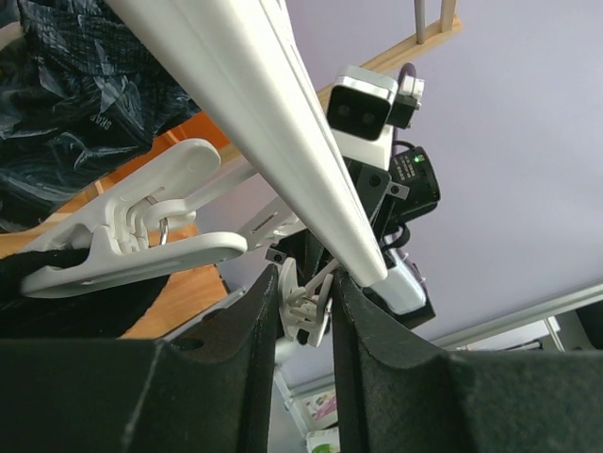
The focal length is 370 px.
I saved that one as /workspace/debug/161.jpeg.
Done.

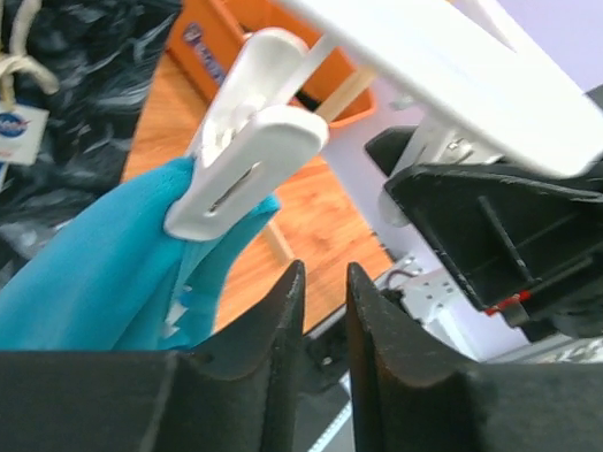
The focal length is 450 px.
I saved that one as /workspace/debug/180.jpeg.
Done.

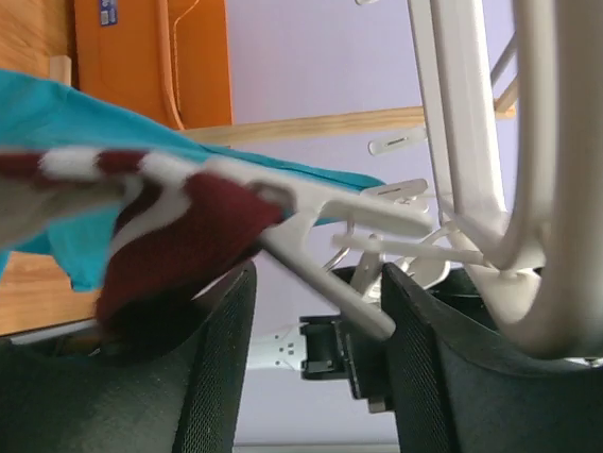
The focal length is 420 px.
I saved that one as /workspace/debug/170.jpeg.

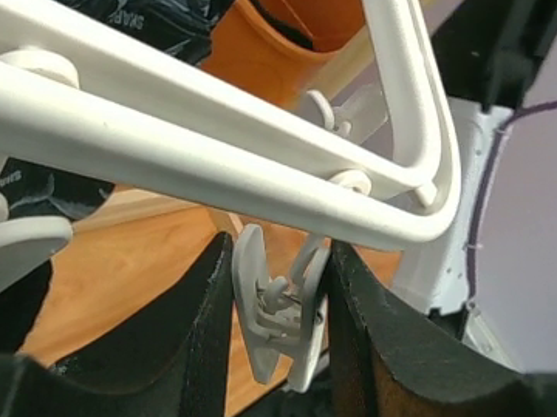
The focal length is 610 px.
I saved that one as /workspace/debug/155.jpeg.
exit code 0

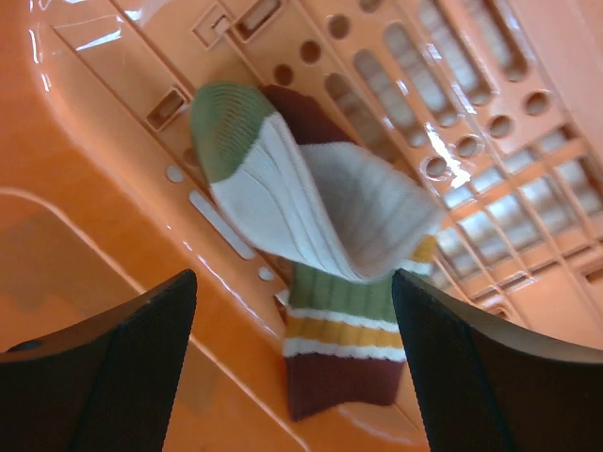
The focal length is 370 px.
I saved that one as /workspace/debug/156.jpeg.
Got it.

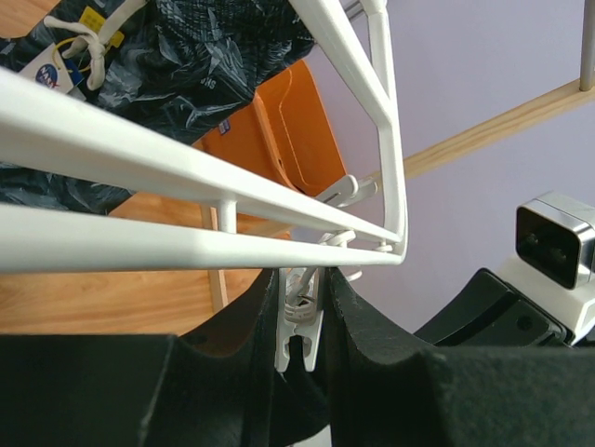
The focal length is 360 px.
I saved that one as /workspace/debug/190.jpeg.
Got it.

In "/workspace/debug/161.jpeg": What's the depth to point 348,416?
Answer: roughly 0.087 m
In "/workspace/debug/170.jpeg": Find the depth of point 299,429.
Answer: roughly 0.816 m
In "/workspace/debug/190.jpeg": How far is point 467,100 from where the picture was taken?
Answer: roughly 0.717 m
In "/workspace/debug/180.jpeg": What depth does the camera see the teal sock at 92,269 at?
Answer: roughly 0.118 m
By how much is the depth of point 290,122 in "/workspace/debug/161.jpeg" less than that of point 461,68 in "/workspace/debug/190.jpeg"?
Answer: 0.638 m
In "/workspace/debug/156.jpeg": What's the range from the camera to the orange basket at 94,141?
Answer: roughly 0.192 m
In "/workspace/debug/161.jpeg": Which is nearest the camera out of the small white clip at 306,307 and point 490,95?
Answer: the small white clip at 306,307
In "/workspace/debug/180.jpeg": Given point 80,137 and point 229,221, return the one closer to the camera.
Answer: point 229,221
